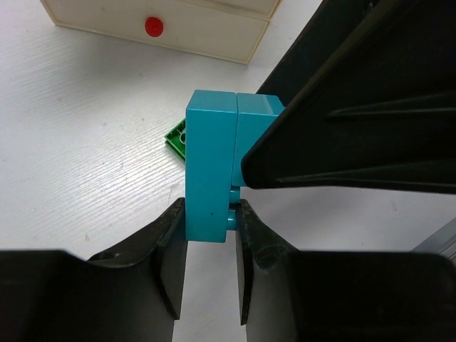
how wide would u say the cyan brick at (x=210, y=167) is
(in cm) 1.9
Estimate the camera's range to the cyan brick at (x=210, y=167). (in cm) 11.7
